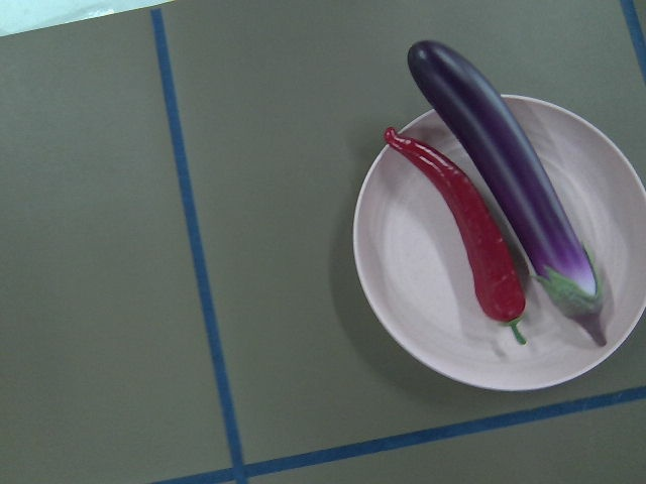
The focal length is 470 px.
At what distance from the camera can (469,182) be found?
0.368 m

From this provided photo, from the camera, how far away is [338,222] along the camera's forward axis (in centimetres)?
38.6

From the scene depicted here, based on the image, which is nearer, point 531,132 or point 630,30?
point 531,132

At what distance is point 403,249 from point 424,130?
3.76 inches

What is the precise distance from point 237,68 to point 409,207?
0.620 ft

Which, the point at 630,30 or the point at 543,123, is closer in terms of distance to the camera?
the point at 543,123

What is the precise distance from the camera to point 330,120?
395 millimetres

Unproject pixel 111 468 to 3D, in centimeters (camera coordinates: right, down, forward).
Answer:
(-16.7, 17.6, 36.8)

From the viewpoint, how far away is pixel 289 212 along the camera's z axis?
38.7 cm

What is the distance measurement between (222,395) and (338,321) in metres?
0.109

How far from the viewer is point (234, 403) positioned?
37.2cm

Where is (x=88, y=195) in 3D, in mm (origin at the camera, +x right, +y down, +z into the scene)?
(-196, -42, 392)

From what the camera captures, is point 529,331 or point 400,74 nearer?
point 529,331

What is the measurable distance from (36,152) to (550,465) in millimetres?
489

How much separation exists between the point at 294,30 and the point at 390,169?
0.153 meters

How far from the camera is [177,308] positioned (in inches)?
14.97

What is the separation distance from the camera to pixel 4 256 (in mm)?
387

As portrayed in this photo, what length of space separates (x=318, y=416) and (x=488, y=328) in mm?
150

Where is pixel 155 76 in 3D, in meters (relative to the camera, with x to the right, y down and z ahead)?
(-0.144, -0.145, 0.403)

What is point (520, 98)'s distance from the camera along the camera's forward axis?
1.180 feet

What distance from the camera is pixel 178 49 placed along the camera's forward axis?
0.405 m
